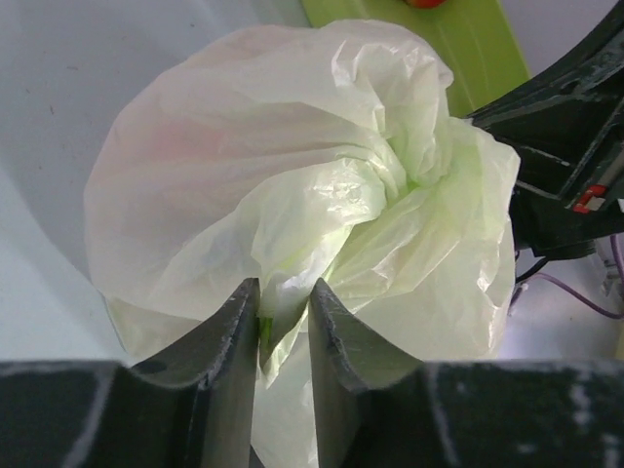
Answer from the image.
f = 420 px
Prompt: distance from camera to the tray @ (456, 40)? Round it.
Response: 57 cm

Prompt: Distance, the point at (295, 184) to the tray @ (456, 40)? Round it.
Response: 54 cm

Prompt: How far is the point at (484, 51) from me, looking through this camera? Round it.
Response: 56 cm

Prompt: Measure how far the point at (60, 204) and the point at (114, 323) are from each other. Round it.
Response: 8 cm

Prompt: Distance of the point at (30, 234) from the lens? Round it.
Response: 25 cm

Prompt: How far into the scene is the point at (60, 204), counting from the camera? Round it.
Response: 26 cm

